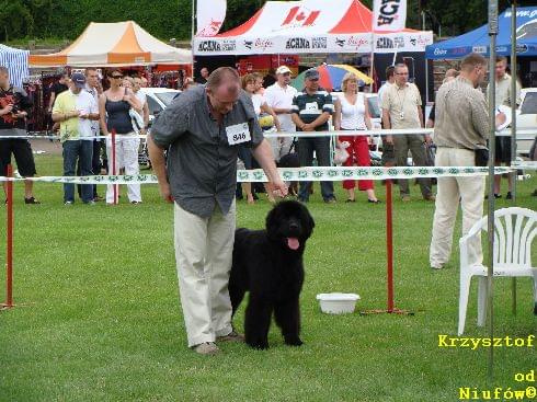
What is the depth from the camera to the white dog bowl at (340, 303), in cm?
883.6
